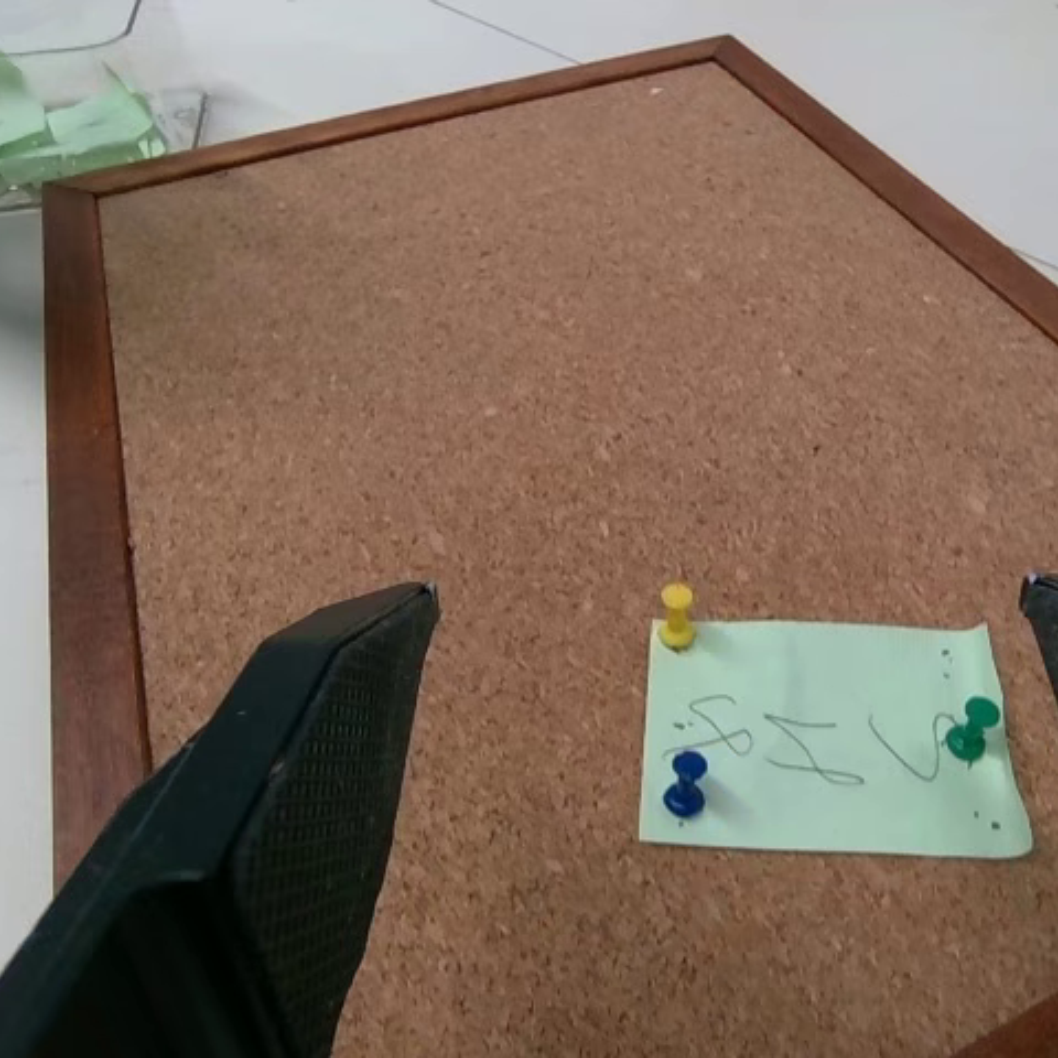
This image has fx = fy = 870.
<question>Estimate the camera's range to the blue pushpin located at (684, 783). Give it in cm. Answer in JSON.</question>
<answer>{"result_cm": 16.8}</answer>
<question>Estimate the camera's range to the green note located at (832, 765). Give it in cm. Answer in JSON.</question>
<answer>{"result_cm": 17.4}</answer>
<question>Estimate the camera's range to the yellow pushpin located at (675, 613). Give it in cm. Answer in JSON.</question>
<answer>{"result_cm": 18.5}</answer>
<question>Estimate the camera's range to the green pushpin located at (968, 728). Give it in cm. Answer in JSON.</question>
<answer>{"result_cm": 17.2}</answer>
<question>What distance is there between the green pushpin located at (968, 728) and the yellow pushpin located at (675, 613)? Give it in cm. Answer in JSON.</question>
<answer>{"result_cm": 6.3}</answer>
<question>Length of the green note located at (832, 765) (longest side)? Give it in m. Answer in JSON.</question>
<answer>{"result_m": 0.073}</answer>
